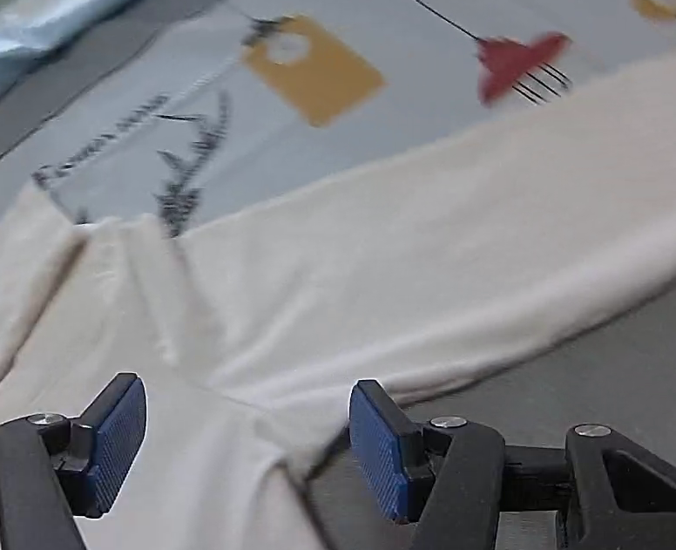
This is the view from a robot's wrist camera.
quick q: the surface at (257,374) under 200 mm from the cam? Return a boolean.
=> false
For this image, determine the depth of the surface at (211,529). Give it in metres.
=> ~0.294 m
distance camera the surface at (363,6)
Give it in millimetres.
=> ~467 mm
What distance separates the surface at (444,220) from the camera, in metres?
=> ~0.358 m
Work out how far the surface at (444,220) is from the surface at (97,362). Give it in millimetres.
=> ~218 mm
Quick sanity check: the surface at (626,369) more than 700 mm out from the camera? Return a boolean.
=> false
